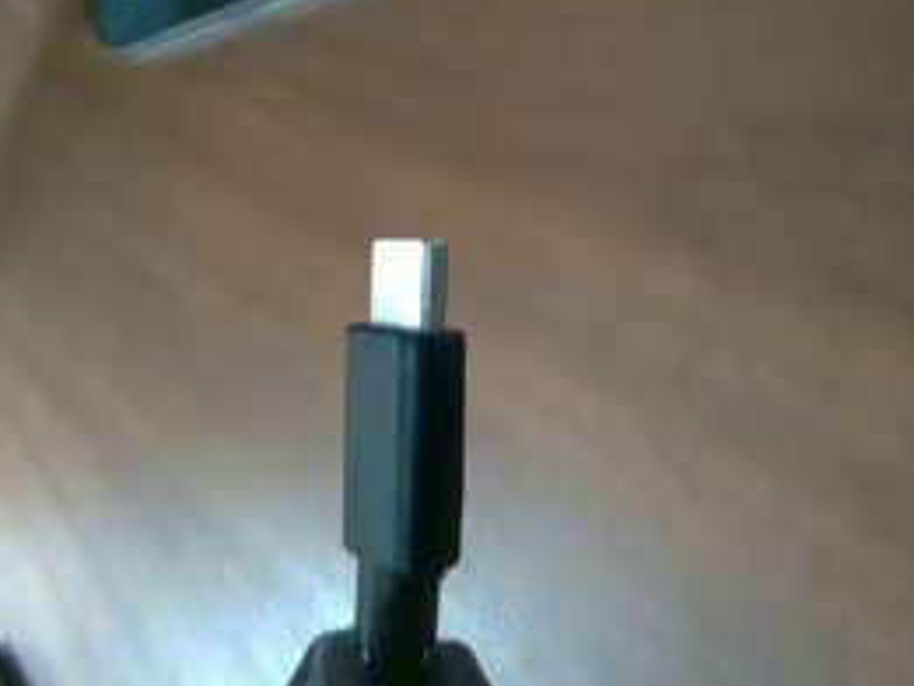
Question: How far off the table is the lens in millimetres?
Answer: roughly 272 millimetres

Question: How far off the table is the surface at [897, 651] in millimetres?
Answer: roughly 0 millimetres

